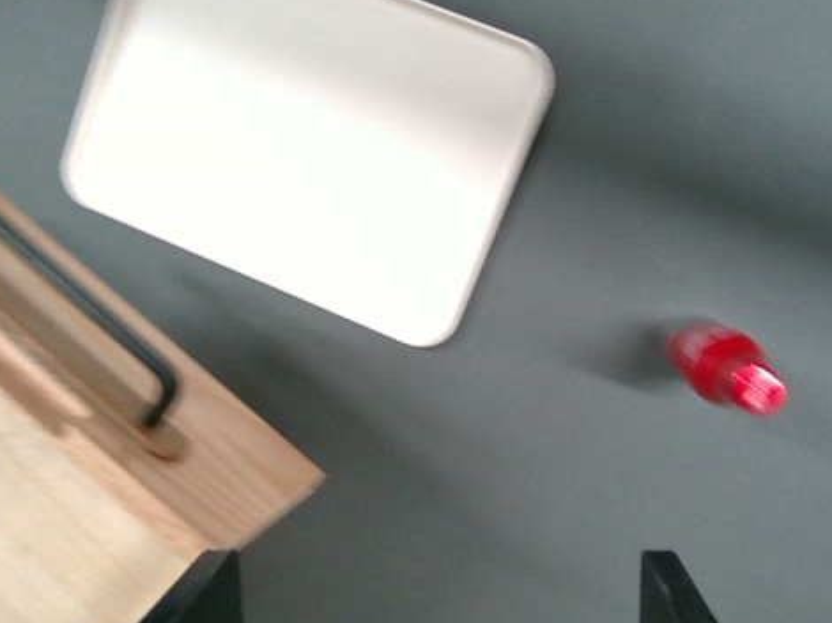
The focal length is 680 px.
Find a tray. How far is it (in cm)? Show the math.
Location: (315, 130)
Edge pixels: (98, 45), (506, 208)
Size in the image = √((506 − 98)² + (208 − 45)²) = 439 px
Physical size ≈ 39.4 cm
Depth = focal length × physical size ÷ size in the image = 680 × 39.4 ÷ 439 = 61.0 cm
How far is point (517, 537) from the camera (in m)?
0.608
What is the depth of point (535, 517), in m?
0.605
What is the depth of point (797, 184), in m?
0.556
